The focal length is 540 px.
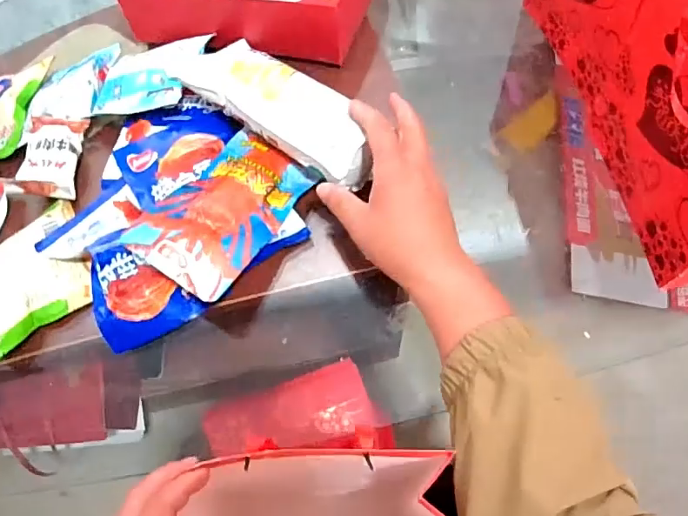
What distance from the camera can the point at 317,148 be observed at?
0.45m

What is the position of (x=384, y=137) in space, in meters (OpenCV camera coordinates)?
(0.033, -0.097, 0.421)

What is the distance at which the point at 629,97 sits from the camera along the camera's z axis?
0.44 m

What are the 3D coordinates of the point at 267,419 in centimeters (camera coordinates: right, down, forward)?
(-8.7, 18.3, 58.9)

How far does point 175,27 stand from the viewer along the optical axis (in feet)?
1.88

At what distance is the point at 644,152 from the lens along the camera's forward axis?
431 mm

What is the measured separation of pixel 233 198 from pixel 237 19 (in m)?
0.25

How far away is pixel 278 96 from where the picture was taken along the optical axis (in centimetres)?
46.1

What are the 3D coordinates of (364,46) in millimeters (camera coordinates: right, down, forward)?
(29, -258, 616)

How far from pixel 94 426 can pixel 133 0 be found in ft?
1.86

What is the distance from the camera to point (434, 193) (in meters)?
0.43

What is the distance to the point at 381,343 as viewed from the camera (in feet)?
2.83

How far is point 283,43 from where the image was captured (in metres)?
0.56

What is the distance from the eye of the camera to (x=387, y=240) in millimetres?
403
